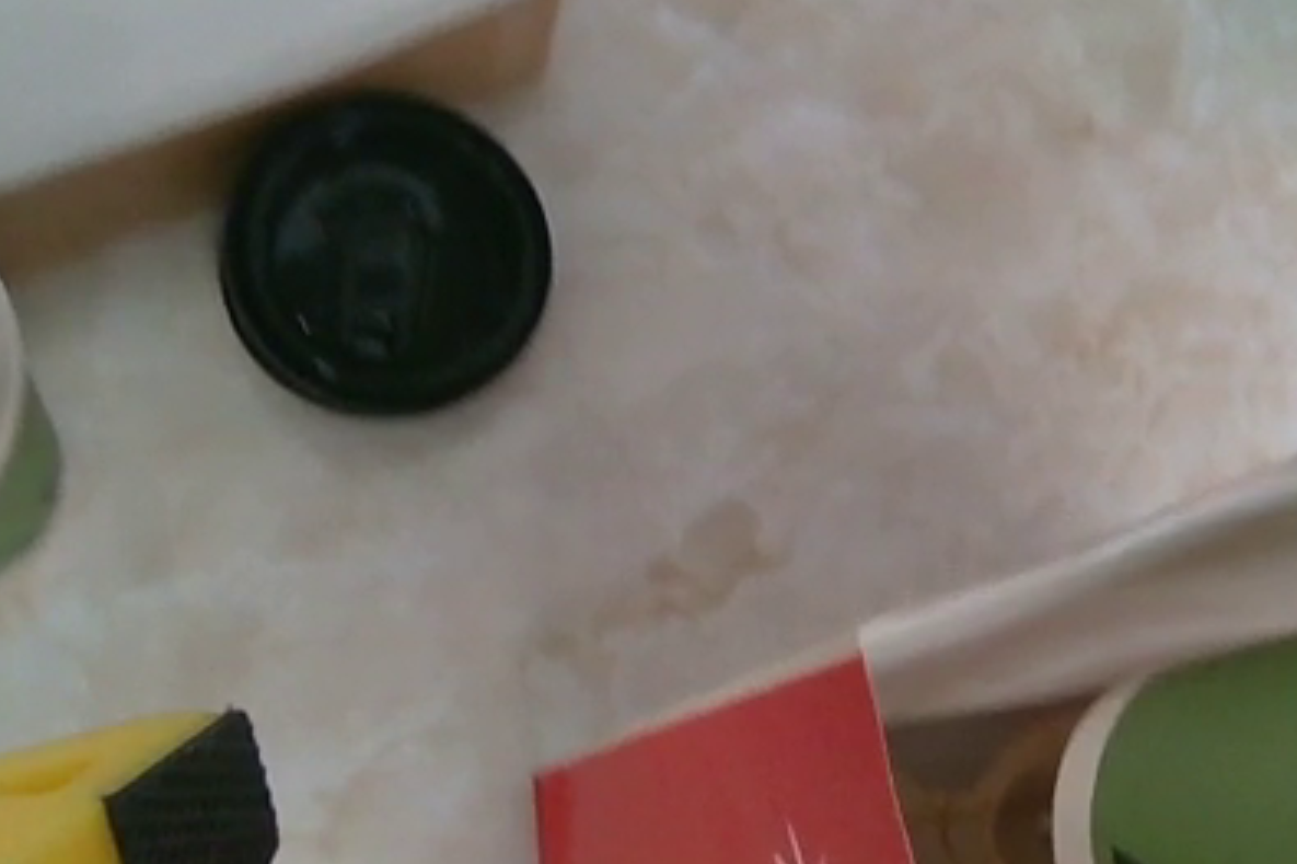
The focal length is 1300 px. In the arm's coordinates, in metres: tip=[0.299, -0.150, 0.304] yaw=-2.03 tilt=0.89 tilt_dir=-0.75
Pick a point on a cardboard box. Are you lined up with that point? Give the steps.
Cardboard box: pixel (77, 208)
Spot straight below the gripper: (479, 822)
Gap right in the picture ≈ -0.123 m
Gap up in the picture ≈ 0.148 m
Picture right, in the arm's axes = (cos(yaw), sin(yaw)) = (cos(-2.03), sin(-2.03)) = (-0.443, -0.896)
Picture up, in the arm's axes = (-sin(yaw), cos(yaw)) = (0.896, -0.443)
Move = gap right × picture right + gap up × picture up = -0.123 × (-0.443, -0.896) + 0.148 × (0.896, -0.443) = (0.187, 0.045) m
Target = tip + move = (0.299, -0.150) + (0.187, 0.045) = (0.486, -0.105) m
Length of the move = √(0.187² + 0.045²) = 0.192 m
Lined up (within 0.02 m)? 0.192 ≥ 0.02, so no
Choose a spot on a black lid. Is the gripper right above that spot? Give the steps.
Black lid: pixel (389, 254)
Spot straight below the gripper: (479, 822)
Gap right in the picture ≈ -0.044 m
Gap up in the picture ≈ 0.151 m
Picture right, in the arm's axes = (cos(yaw), sin(yaw)) = (cos(-2.03), sin(-2.03)) = (-0.443, -0.896)
Picture up, in the arm's axes = (-sin(yaw), cos(yaw)) = (0.896, -0.443)
Move = gap right × picture right + gap up × picture up = -0.044 × (-0.443, -0.896) + 0.151 × (0.896, -0.443) = (0.155, -0.027) m
Target = tip + move = (0.299, -0.150) + (0.155, -0.027) = (0.454, -0.177) m
Length of the move = √(0.155² + (-0.027)²) = 0.157 m
Lined up (within 0.02 m)? 0.157 ≥ 0.02, so no
